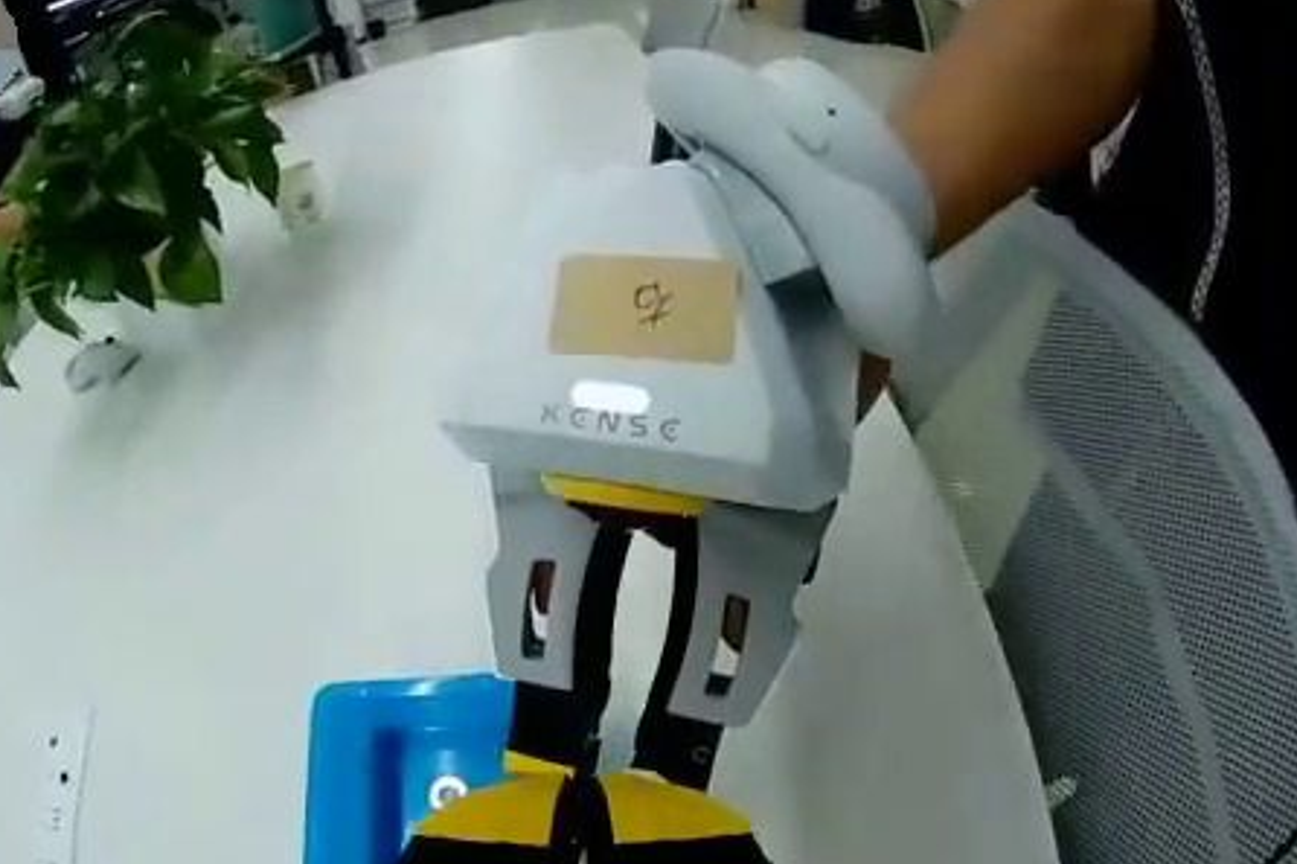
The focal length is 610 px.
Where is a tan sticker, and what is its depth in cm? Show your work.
Position in the image: (617, 306)
Opposite edges: (555, 300), (738, 313)
Size in the image = √((738 − 555)² + (313 − 300)²) = 183 px
Actual size ≈ 2.5 cm
Distance = focal length × actual size / size in the image = 610 × 2.5 / 183 = 8.3 cm
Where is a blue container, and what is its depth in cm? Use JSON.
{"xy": [411, 743], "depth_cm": 28.1}
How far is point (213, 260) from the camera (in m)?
0.434
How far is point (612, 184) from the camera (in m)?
0.084
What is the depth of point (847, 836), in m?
0.226
